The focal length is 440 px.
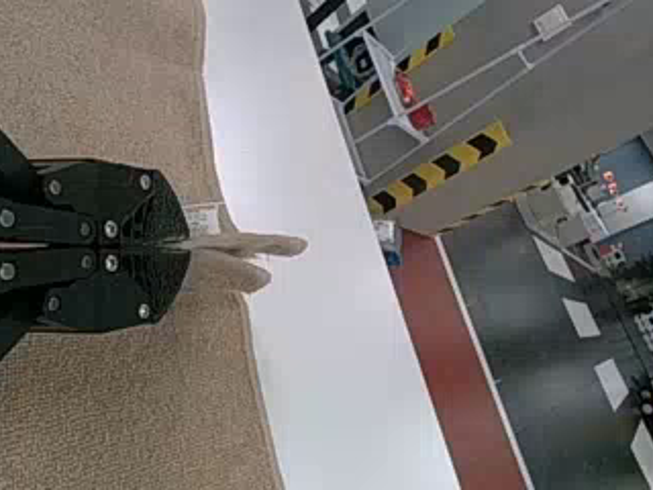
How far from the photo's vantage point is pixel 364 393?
36.9 cm

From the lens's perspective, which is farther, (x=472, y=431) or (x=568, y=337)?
(x=568, y=337)

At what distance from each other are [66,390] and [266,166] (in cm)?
25.1

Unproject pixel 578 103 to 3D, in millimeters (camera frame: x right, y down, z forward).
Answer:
(1094, -616, 1880)

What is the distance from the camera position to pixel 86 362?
21.4 centimetres

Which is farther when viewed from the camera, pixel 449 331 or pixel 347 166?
pixel 449 331

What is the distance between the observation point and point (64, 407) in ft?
0.654

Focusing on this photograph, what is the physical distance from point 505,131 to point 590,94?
0.368 m

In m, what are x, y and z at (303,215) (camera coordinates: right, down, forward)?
(-0.022, -0.028, 0.414)

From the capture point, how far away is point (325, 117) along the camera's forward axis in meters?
0.542

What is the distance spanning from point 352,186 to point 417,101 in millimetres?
1712

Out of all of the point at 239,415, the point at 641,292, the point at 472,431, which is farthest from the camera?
the point at 641,292

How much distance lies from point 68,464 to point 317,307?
0.692 feet

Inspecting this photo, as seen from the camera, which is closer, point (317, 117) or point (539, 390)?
point (317, 117)

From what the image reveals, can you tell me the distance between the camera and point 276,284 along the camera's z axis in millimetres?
344

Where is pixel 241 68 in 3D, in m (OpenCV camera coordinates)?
(-0.085, -0.178, 0.447)

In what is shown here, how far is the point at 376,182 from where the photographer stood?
7.778 ft

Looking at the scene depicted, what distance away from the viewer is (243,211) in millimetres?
351

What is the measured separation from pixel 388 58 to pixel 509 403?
2333 mm

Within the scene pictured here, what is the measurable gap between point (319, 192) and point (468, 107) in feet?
6.125

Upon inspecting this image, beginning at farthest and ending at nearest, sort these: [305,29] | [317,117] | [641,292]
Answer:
1. [641,292]
2. [305,29]
3. [317,117]

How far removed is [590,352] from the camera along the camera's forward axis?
5857 mm

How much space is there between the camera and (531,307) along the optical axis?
14.648 ft
